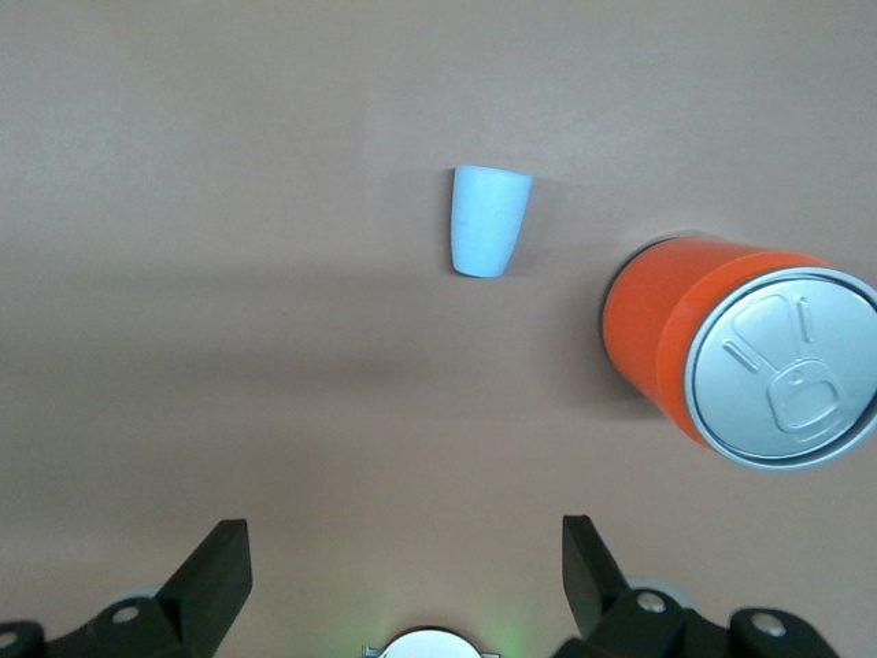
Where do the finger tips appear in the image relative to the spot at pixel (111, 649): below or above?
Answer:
The finger tips appear above the spot at pixel (111, 649) in the image.
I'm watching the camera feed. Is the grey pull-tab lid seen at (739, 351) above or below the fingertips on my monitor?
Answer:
In the picture, the grey pull-tab lid seen at (739, 351) is above the fingertips.
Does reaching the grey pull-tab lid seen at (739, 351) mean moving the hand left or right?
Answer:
Right for the grey pull-tab lid seen at (739, 351).
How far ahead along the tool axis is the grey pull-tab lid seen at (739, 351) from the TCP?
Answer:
Still 23.9 centimeters.
